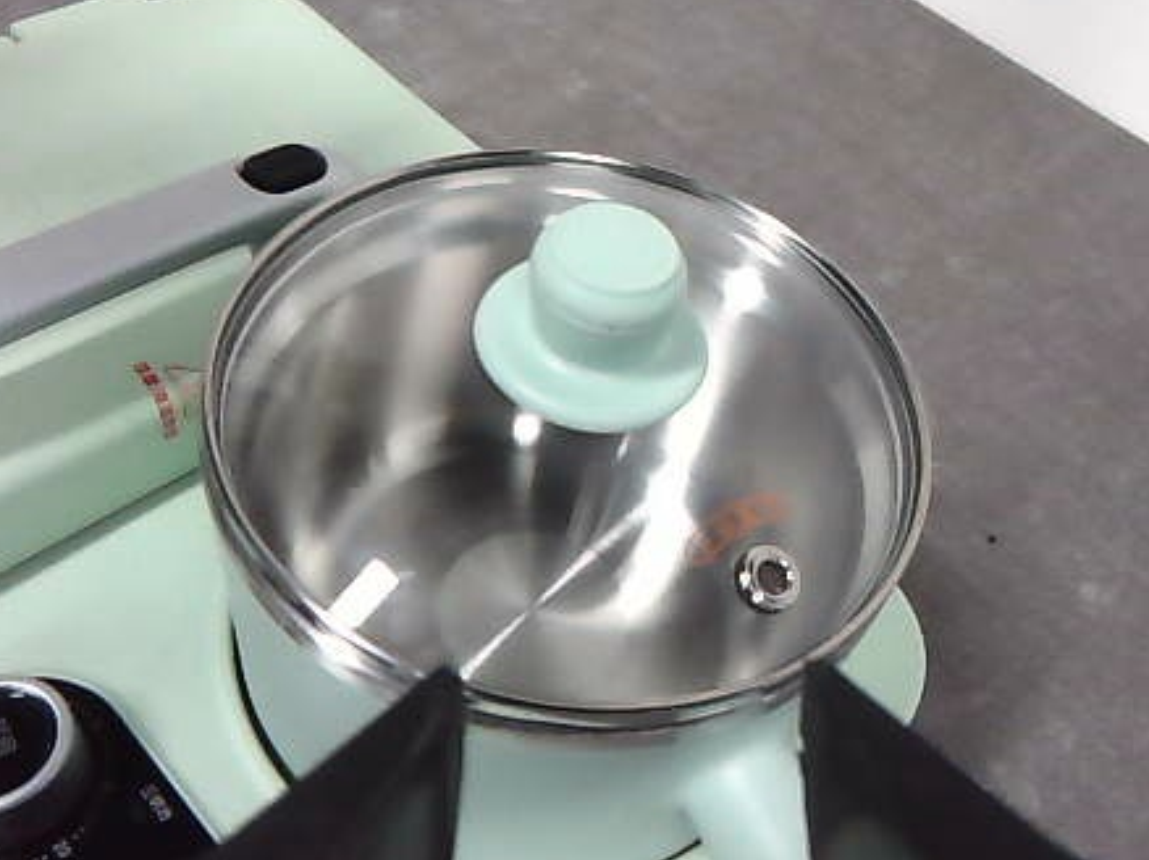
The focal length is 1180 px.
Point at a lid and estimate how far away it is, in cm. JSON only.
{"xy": [546, 530], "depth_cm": 31.6}
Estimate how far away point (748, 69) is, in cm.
61.7
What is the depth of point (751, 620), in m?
0.229
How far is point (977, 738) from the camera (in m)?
0.388
